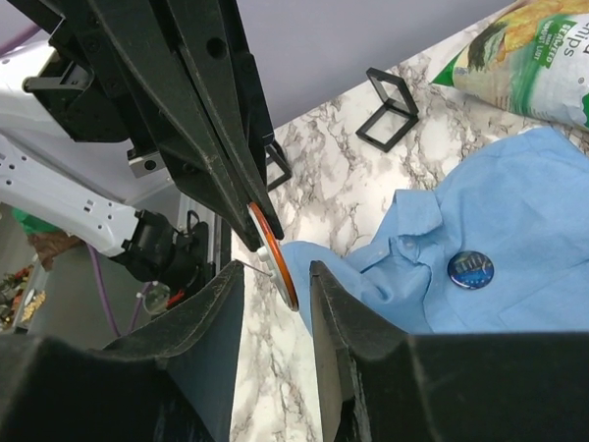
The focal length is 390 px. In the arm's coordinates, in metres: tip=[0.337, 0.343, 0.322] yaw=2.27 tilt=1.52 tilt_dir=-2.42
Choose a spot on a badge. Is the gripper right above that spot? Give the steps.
Badge: pixel (273, 258)
Going straight down, the gripper lands at: (439, 407)
Gap right in the image ≈ 0.002 m
Gap up in the image ≈ 0.001 m
Image right, in the arm's axes = (cos(yaw), sin(yaw)) = (cos(2.27), sin(2.27)) = (-0.644, 0.765)
Image up, in the arm's axes = (-sin(yaw), cos(yaw)) = (-0.765, -0.644)
Move = gap right * image right + gap up * image up = 0.002 * (-0.644, 0.765) + 0.001 * (-0.765, -0.644) = (-0.002, 0.001) m
New position = tip + move = (0.337, 0.343) + (-0.002, 0.001) = (0.335, 0.344) m
Length of the move = sqrt((-0.002)^2 + 0.001^2) = 0.002 m
Lined up (within 0.02 m)? 0.002 < 0.02, so yes
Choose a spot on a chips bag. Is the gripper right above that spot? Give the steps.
Chips bag: pixel (555, 49)
Going straight down, the gripper lands at: (439, 407)
Gap right in the image ≈ 0.212 m
Gap up in the image ≈ 0.310 m
Image right, in the arm's axes = (cos(yaw), sin(yaw)) = (cos(2.27), sin(2.27)) = (-0.644, 0.765)
Image up, in the arm's axes = (-sin(yaw), cos(yaw)) = (-0.765, -0.644)
Move = gap right * image right + gap up * image up = 0.212 * (-0.644, 0.765) + 0.310 * (-0.765, -0.644) = (-0.374, -0.037) m
New position = tip + move = (0.337, 0.343) + (-0.374, -0.037) = (-0.037, 0.306) m
Length of the move = sqrt((-0.374)^2 + (-0.037)^2) = 0.376 m
Lined up (within 0.02 m)? 0.376 >= 0.02, so no
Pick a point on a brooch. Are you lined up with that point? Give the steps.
Brooch: pixel (469, 269)
Going straight down, the gripper lands at: (439, 407)
Gap right in the image ≈ 0.063 m
Gap up in the image ≈ 0.120 m
Image right, in the arm's axes = (cos(yaw), sin(yaw)) = (cos(2.27), sin(2.27)) = (-0.644, 0.765)
Image up, in the arm's axes = (-sin(yaw), cos(yaw)) = (-0.765, -0.644)
Move = gap right * image right + gap up * image up = 0.063 * (-0.644, 0.765) + 0.120 * (-0.765, -0.644) = (-0.132, -0.029) m
New position = tip + move = (0.337, 0.343) + (-0.132, -0.029) = (0.205, 0.314) m
Length of the move = sqrt((-0.132)^2 + (-0.029)^2) = 0.135 m
Lined up (within 0.02 m)? 0.135 >= 0.02, so no
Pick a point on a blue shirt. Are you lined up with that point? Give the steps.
Blue shirt: pixel (525, 226)
Going straight down, the gripper lands at: (439, 407)
Gap right in the image ≈ 0.126 m
Gap up in the image ≈ 0.149 m
Image right, in the arm's axes = (cos(yaw), sin(yaw)) = (cos(2.27), sin(2.27)) = (-0.644, 0.765)
Image up, in the arm's axes = (-sin(yaw), cos(yaw)) = (-0.765, -0.644)
Move = gap right * image right + gap up * image up = 0.126 * (-0.644, 0.765) + 0.149 * (-0.765, -0.644) = (-0.195, 0.000) m
New position = tip + move = (0.337, 0.343) + (-0.195, 0.000) = (0.142, 0.343) m
Length of the move = sqrt((-0.195)^2 + 0.000^2) = 0.195 m
Lined up (within 0.02 m)? 0.195 >= 0.02, so no
